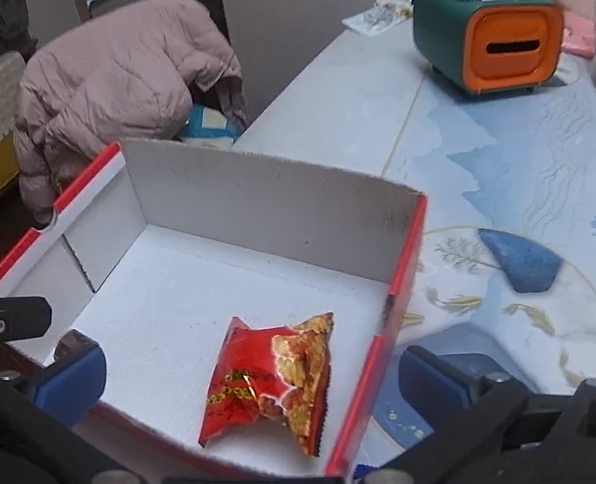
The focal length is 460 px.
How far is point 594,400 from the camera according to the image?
0.077 meters

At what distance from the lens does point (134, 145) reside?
15.36 inches

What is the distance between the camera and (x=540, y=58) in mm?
558

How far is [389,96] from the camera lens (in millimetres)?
606

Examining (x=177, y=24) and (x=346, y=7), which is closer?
(x=177, y=24)

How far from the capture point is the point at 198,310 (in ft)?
1.270

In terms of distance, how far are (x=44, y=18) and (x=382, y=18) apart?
61.97 inches

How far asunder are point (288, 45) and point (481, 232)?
0.973 metres

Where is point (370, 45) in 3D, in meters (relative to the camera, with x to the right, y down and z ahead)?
(0.127, -0.330, 0.728)

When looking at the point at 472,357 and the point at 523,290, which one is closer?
the point at 472,357

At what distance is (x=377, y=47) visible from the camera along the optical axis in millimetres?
725

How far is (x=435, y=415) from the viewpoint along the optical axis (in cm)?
10.6

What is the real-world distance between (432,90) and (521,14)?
173 mm

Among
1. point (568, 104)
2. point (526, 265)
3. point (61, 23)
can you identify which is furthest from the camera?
point (61, 23)

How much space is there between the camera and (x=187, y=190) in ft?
1.336

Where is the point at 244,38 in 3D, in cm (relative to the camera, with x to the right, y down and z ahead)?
(-14.6, -59.2, 125.3)

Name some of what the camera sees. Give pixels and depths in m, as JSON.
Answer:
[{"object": "snack packet", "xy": [274, 381], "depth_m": 0.271}, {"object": "table", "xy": [576, 167], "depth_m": 0.482}, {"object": "box", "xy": [265, 185], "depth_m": 0.368}]

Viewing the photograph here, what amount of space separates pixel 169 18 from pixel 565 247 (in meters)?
0.945
